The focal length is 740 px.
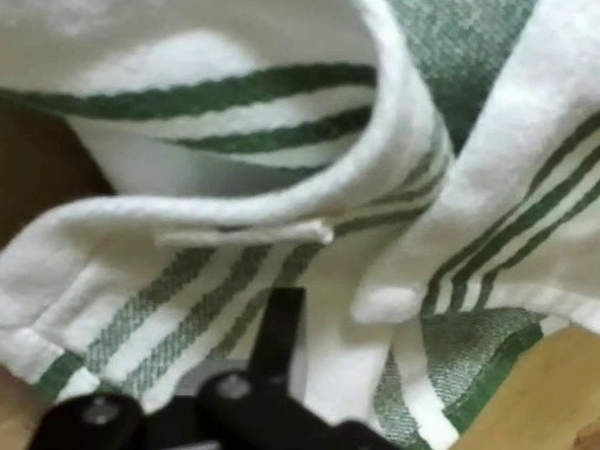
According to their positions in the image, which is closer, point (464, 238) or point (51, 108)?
point (51, 108)

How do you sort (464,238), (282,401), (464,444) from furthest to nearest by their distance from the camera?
(464,444)
(464,238)
(282,401)

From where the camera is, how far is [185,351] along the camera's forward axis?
7.17 inches

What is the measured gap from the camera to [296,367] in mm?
137

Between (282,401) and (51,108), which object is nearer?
(282,401)

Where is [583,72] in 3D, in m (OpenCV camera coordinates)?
(0.060, -0.033, 0.155)

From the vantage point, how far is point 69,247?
0.16 m

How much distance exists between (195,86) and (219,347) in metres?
0.08

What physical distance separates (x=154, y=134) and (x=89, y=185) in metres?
0.04

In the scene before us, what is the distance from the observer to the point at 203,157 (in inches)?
5.90

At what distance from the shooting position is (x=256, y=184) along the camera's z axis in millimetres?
158

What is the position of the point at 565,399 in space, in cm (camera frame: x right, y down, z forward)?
(12.5, 8.2, 33.9)

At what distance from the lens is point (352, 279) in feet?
0.63

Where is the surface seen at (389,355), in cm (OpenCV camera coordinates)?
(2.9, 4.1, 23.5)

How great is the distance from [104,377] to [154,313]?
0.80 inches

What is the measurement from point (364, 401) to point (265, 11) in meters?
0.13

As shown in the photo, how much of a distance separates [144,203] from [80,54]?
3.2 centimetres

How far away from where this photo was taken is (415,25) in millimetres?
159

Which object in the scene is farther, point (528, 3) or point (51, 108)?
point (528, 3)

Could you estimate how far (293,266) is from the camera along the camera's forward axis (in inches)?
7.07

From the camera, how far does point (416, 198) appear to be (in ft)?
0.53

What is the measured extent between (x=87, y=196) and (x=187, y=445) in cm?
8.4

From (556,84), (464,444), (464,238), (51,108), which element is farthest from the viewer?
(464,444)
